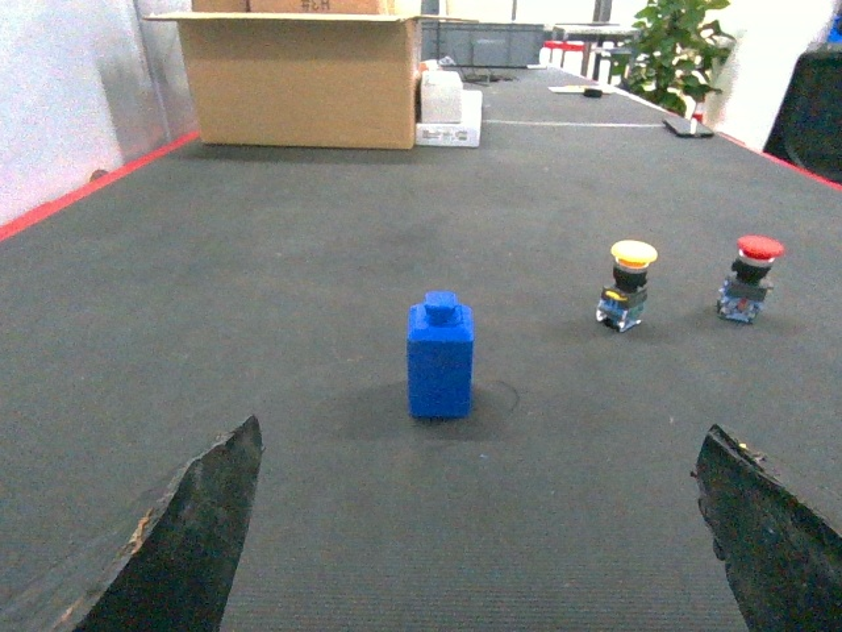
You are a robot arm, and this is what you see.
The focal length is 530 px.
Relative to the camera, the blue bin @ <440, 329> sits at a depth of 36.8 cm.
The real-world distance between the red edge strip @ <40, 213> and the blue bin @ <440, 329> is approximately 74.0 cm.
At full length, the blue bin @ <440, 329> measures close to 9.4 cm.
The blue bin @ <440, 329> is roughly 4.5 cm across.
